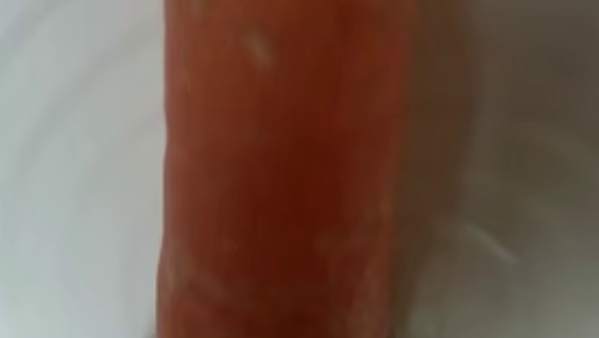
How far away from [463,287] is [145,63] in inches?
1.69

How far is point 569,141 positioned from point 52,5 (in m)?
0.049

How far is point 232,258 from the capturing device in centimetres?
6.4

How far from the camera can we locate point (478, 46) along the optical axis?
63mm

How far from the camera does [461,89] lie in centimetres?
6.6

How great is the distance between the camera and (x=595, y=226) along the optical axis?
0.244ft

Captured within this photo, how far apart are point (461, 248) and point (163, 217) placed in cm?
3.2

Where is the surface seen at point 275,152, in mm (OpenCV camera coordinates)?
(-2, -1, 60)

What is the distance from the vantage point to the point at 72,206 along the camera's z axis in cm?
7.5

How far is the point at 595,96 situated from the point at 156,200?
44 millimetres

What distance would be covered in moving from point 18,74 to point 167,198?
0.018 meters

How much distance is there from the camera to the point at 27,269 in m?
0.081

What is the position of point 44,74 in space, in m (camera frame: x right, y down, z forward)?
(-0.024, -0.009, 0.065)

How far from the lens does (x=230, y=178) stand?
62 mm

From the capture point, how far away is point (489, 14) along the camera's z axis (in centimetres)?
6.2

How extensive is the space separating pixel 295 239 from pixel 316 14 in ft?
0.066

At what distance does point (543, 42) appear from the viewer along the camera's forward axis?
0.063 m

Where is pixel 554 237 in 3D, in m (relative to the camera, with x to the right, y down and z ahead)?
(0.027, 0.007, 0.075)
